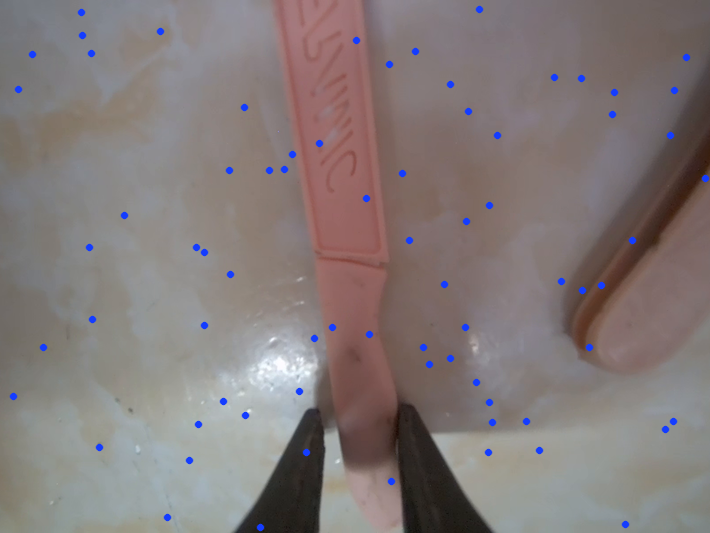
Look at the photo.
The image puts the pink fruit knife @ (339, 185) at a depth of 8cm.
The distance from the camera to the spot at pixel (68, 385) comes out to 11cm.
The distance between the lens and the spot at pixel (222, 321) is 10cm.
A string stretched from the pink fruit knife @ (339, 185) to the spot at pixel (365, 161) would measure 1cm.
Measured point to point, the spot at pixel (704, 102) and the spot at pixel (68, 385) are 20cm apart.
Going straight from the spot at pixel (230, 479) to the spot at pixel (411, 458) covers 8cm.
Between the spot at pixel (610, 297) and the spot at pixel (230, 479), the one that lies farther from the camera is the spot at pixel (230, 479).
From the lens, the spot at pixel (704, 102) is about 7cm away.
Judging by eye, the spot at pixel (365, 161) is 8cm from the camera.
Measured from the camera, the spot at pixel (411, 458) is 8cm away.
